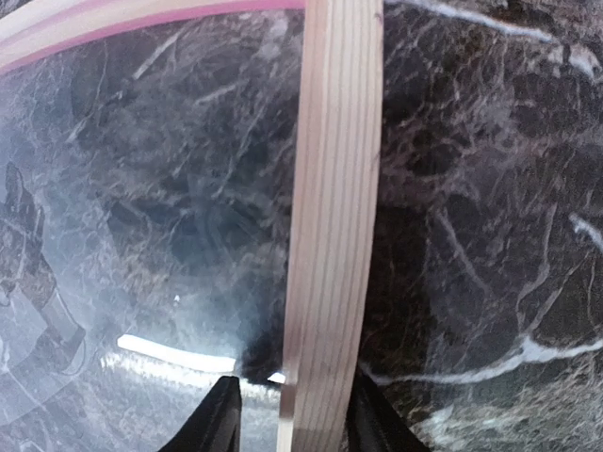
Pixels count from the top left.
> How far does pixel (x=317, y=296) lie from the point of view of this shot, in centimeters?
7
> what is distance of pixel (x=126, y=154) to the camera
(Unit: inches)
4
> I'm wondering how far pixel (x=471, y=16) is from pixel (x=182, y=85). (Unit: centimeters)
10
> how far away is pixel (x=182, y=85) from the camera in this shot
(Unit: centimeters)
9
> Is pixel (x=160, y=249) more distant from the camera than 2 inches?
Yes.
